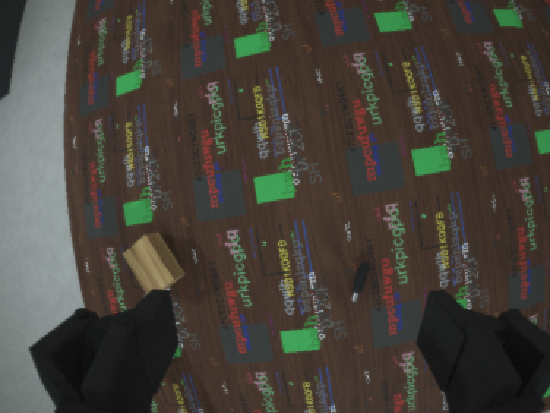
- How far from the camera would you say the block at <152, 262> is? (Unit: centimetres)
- 33.9 centimetres.
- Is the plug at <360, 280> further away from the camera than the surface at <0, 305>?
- No.
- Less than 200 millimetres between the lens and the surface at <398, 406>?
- No.
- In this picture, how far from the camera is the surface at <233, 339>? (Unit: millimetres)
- 356 millimetres.
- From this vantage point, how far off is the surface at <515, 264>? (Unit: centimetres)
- 29.8 centimetres.
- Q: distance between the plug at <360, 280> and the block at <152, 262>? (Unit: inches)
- 9.1 inches.
